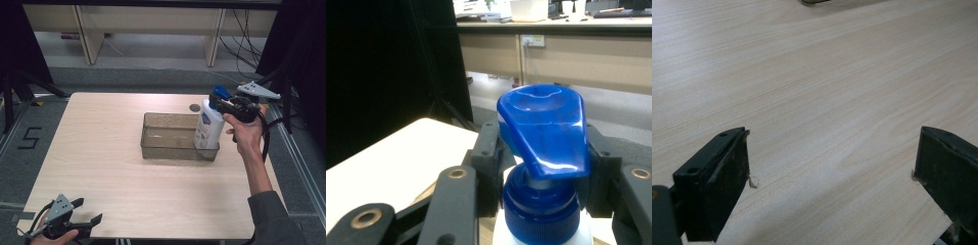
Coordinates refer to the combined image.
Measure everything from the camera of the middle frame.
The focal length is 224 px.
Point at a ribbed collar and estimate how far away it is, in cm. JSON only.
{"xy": [542, 203], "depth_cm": 7.3}
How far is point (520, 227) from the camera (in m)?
0.077
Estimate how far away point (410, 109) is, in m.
1.490
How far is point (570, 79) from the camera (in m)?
1.614
